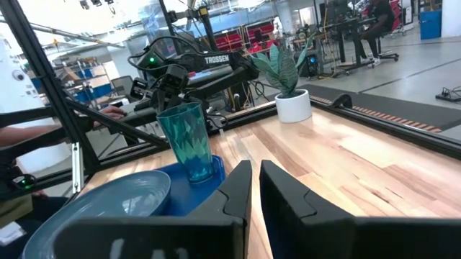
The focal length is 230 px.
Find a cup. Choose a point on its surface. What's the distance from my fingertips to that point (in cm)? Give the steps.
Where the fingertips would meet: at (255, 170), depth ≈ 10.9 cm
Cup: at (181, 121), depth ≈ 43.8 cm
Ahead = object depth - fingertip depth = 43.8 - 10.9 = 32.9 cm
Right of the fingertips ≈ -10.6 cm
Down from the fingertips ≈ -3.7 cm
Total distance = √(ahead² + right² + down²) = √(32.9² + (-10.6)² + (-3.7)²) = 34.8 cm
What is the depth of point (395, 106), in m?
2.856
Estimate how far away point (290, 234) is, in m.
0.071
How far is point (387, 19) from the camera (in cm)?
470.8
